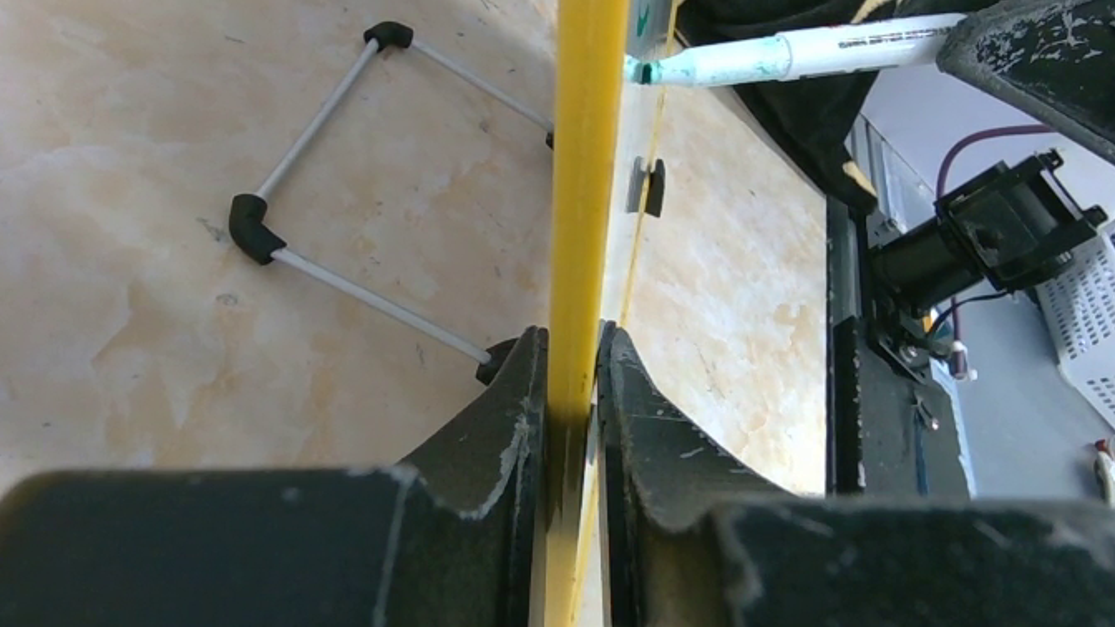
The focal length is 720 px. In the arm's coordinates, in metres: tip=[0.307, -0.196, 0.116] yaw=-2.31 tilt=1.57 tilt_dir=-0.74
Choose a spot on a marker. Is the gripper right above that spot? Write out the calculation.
Marker: pixel (890, 43)
Where the gripper would land: (368, 506)
Error right in the image ≈ 0.031 m
Error up in the image ≈ 0.049 m
Image right, in the arm's axes = (cos(yaw), sin(yaw)) = (cos(-2.31), sin(-2.31)) = (-0.674, -0.739)
Image up, in the arm's axes = (-sin(yaw), cos(yaw)) = (0.739, -0.674)
Move = error right × image right + error up × image up = 0.031 × (-0.674, -0.739) + 0.049 × (0.739, -0.674) = (0.015, -0.056) m
Target = tip + move = (0.307, -0.196) + (0.015, -0.056) = (0.322, -0.252) m
Length of the move = √(0.015² + (-0.056)²) = 0.058 m
Lined up (within 0.02 m)? 0.058 ≥ 0.02, so no
